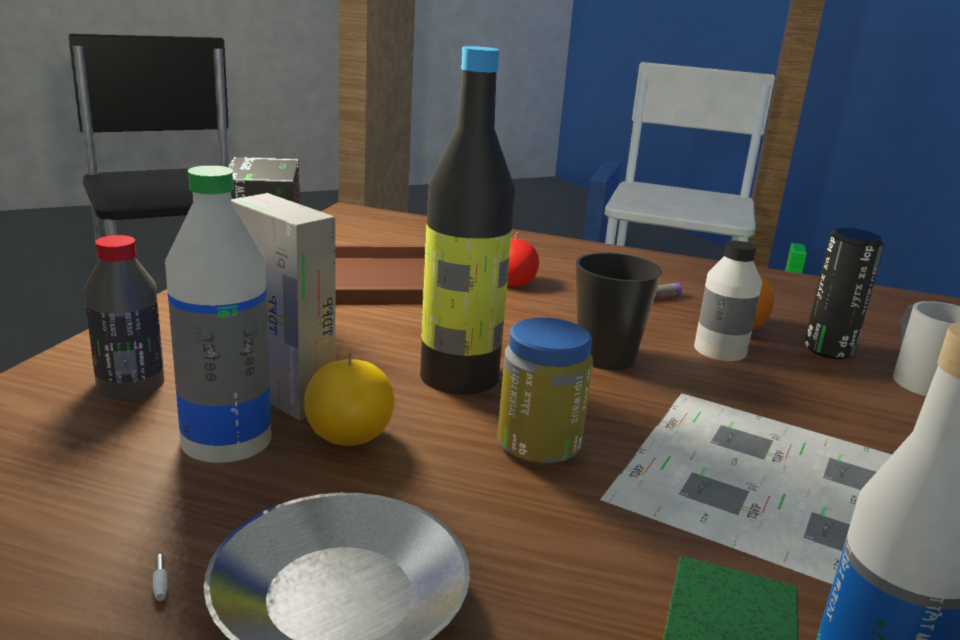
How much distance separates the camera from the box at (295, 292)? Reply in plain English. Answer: The distance from the camera to the box at (295, 292) is 65.3 cm.
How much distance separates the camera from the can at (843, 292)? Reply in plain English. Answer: The distance from the camera to the can at (843, 292) is 86.1 cm.
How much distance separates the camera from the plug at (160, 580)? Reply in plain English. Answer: The distance from the camera to the plug at (160, 580) is 49.9 cm.
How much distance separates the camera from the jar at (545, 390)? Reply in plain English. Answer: The distance from the camera to the jar at (545, 390) is 62.8 cm.
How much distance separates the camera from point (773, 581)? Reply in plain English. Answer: The distance from the camera to point (773, 581) is 49.2 cm.
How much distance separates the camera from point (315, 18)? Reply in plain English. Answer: The distance from the camera to point (315, 18) is 388.4 cm.
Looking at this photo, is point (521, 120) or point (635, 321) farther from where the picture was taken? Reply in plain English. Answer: Between point (521, 120) and point (635, 321), the one lying at greater depth is point (521, 120).
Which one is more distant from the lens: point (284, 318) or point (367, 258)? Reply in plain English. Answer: As for point (284, 318) and point (367, 258), the farther away is point (367, 258).
